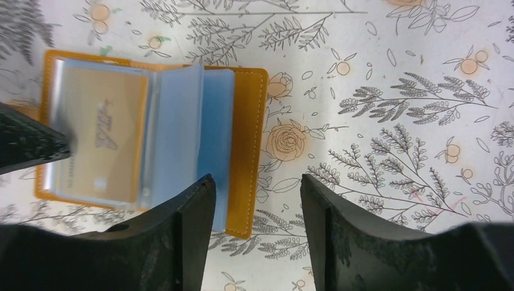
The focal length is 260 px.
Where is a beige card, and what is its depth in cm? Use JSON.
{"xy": [102, 105], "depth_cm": 17.4}
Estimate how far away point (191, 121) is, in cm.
15.3
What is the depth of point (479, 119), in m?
0.18
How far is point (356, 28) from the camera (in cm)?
18.1
